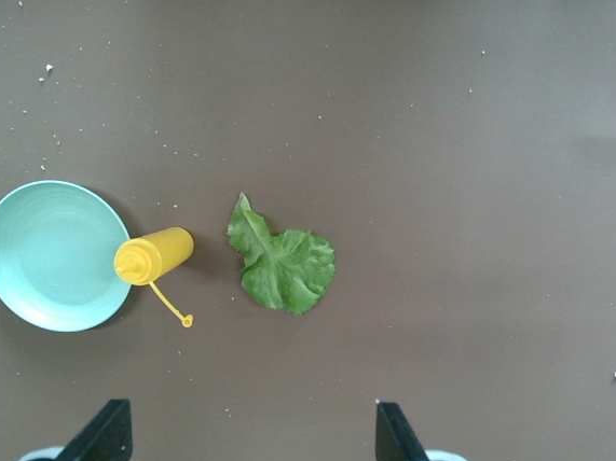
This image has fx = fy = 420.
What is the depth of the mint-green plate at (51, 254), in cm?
55.4
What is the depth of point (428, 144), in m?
0.522
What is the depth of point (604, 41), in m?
0.496
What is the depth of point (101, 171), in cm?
53.7
